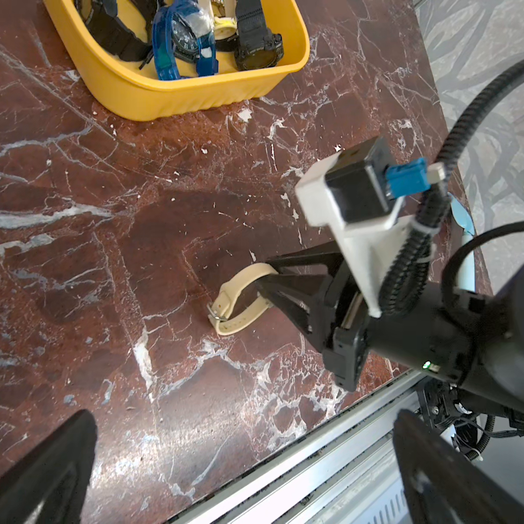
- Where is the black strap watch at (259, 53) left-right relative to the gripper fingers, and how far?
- 0.5 in right
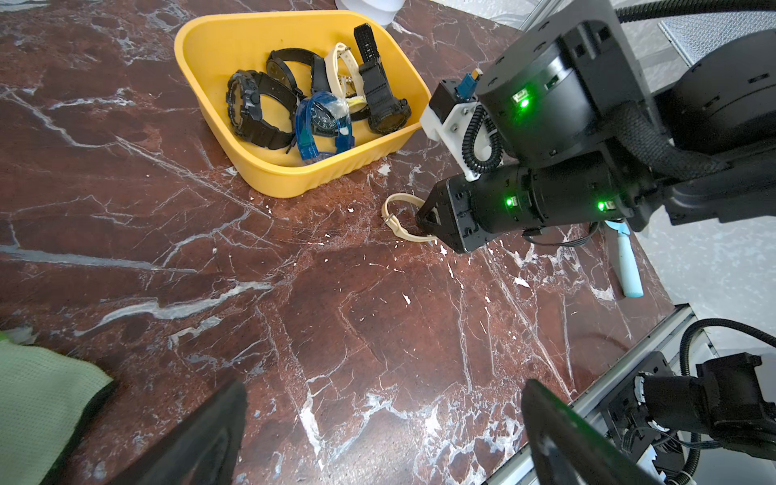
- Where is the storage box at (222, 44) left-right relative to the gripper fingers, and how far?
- 6.2 in left
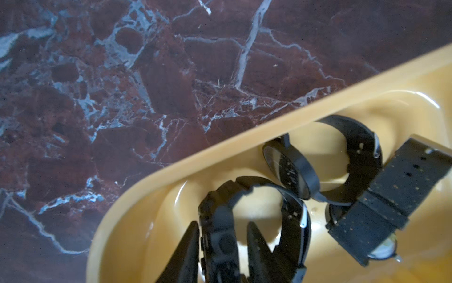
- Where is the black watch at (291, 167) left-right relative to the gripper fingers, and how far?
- 1.5 in right
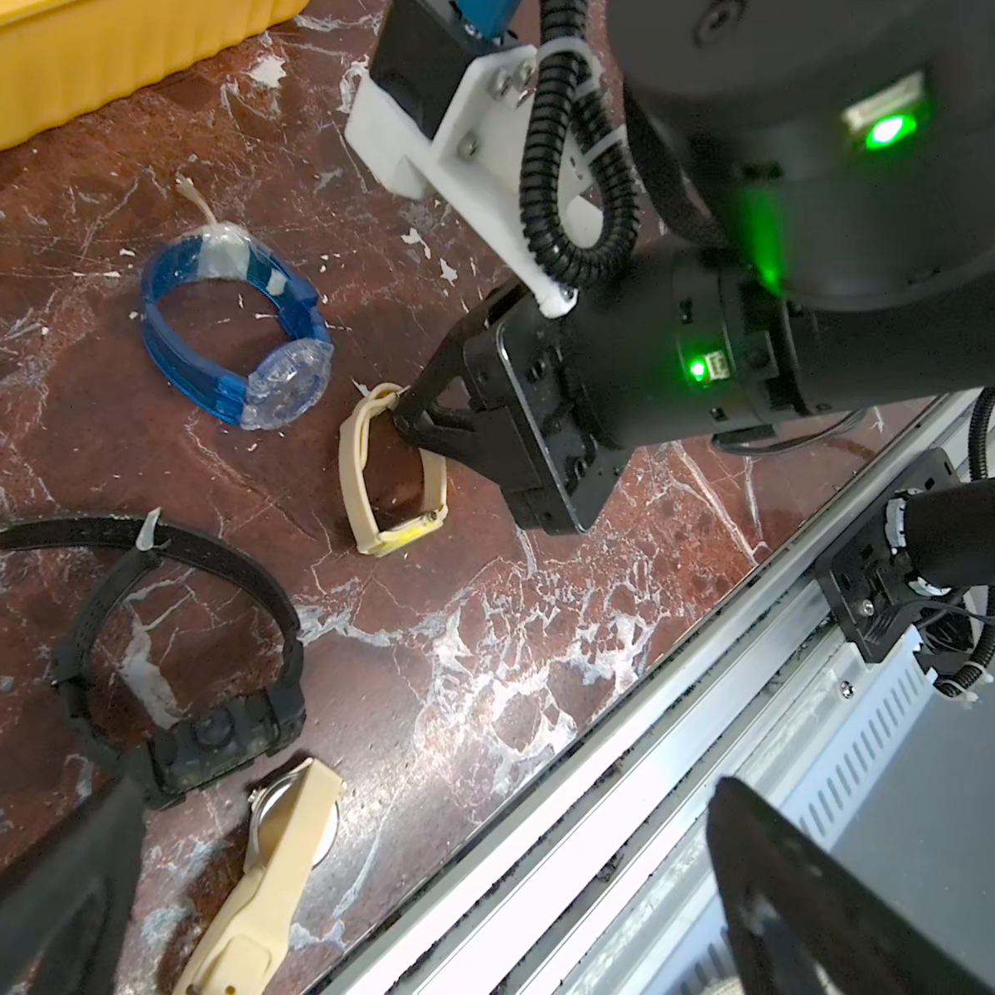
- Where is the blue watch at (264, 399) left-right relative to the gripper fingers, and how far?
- 2.4 in left
